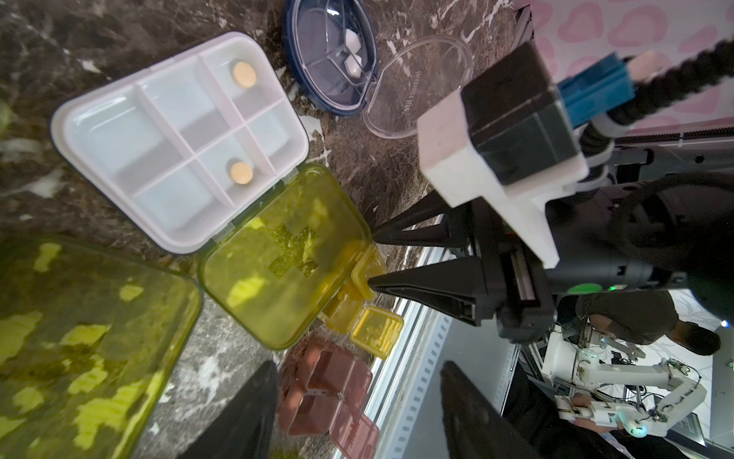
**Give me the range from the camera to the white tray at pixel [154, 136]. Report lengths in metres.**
0.105 m

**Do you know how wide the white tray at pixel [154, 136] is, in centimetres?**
9.2 cm

